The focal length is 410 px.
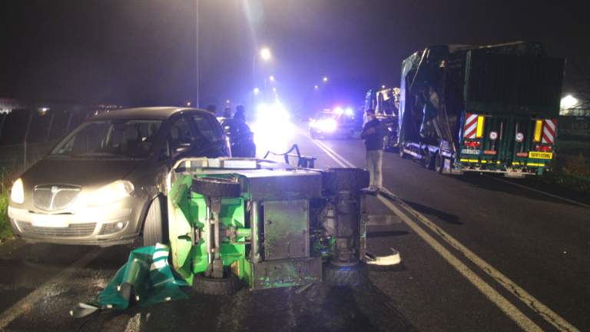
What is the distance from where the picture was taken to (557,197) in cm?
979

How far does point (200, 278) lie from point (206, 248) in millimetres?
282

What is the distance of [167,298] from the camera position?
12.5ft

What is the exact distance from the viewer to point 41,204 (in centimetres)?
479

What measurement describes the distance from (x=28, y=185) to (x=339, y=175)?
149 inches

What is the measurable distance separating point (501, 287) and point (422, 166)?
11.0 meters

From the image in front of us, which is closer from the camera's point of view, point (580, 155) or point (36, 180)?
point (36, 180)

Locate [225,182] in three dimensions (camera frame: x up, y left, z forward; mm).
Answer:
(-140, 589, 3508)

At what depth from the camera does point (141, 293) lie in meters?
3.81

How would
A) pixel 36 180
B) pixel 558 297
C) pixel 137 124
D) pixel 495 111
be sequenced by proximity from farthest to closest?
pixel 495 111 → pixel 137 124 → pixel 36 180 → pixel 558 297

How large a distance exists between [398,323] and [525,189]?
891 cm

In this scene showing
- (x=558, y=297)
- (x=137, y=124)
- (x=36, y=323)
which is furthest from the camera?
(x=137, y=124)

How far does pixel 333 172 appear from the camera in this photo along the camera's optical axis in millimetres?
3631

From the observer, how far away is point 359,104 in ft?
136

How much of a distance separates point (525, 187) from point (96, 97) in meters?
61.3

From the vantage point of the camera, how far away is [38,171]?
17.0 ft

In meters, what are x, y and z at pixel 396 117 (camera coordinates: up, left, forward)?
(2.47, -5.15, 20.94)

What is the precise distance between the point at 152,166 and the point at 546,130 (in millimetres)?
10760

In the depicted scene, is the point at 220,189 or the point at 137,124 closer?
the point at 220,189

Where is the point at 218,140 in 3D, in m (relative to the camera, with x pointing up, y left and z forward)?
(0.49, 1.44, 7.83)

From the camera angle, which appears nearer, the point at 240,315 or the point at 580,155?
the point at 240,315

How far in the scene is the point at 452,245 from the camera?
573cm

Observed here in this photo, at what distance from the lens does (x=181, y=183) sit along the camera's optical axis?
156 inches
